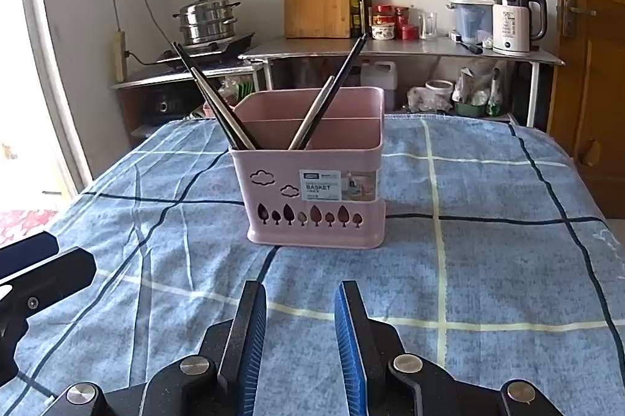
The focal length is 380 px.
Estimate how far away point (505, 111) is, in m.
1.474
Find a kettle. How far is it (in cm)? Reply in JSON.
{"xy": [511, 5], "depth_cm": 100.3}
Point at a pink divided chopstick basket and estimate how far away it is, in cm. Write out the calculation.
Pixel: (315, 195)
Endpoints: (236, 169), (380, 167)
Apparent size = sqrt((380 - 236)^2 + (169 - 167)^2) = 144 px
Actual size ≈ 13.9 cm
Depth = focal length * actual size / apparent size = 380 * 13.9 / 144 = 36.7 cm
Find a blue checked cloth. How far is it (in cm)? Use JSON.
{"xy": [501, 275], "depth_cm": 30.7}
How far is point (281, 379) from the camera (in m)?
0.259
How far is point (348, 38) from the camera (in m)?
1.556
